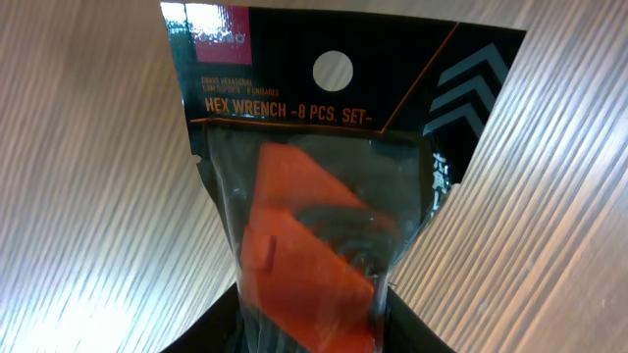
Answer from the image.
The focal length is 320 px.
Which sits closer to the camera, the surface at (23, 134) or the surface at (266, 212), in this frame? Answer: surface at (266, 212)
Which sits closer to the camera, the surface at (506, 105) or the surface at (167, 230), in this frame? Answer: surface at (167, 230)
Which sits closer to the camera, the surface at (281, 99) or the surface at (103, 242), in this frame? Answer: surface at (281, 99)
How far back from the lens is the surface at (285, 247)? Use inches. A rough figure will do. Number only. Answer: 3
